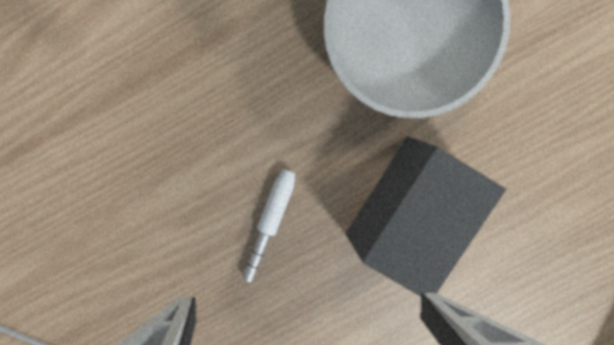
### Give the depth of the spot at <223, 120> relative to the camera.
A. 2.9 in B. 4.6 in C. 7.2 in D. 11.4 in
D. 11.4 in

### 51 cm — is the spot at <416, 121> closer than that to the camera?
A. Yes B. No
A. Yes

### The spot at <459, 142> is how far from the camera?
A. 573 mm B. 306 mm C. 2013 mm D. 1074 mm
B. 306 mm

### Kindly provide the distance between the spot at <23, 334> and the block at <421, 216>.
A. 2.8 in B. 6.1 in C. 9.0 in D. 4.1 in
C. 9.0 in

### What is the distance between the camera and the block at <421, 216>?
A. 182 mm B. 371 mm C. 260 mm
C. 260 mm

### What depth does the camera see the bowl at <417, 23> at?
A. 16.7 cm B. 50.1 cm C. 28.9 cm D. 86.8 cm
C. 28.9 cm

